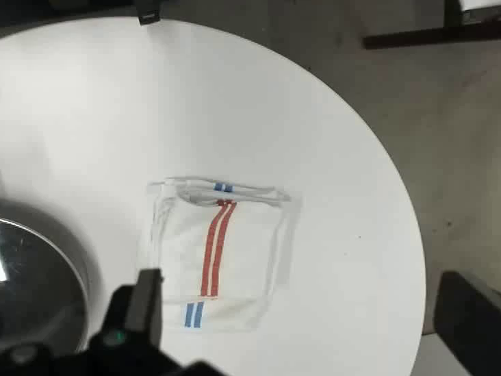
**Question:** The towel at 212,238 is how far from the camera?
**Answer:** 25.9 inches

**Question:** check: width of the towel at 212,238 < 3.9 inches? Write 1 for yes and 0 for no.
**Answer:** 0

